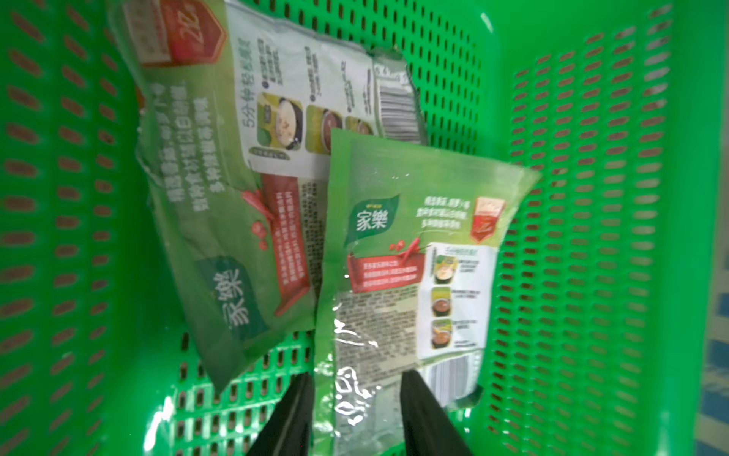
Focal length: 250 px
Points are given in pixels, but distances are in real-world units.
How far is point (590, 351) away from point (657, 330)? Answer: Approx. 2.9 cm.
Could you estimate how far point (590, 351) is from the camera? Answer: Approx. 13.7 cm.
does the camera sit more than 40 cm from point (571, 286) Answer: No.
Is point (475, 422) farther from the camera than point (69, 89)? Answer: Yes.
Which has the lower depth value, point (657, 330) or point (580, 289)? Answer: Point (657, 330).
What's the 3D distance point (475, 422) to point (69, 89)? Answer: Approx. 25.8 cm.
How far does point (537, 50) lie from the point of view of this shot? Answer: Approx. 15.8 cm.
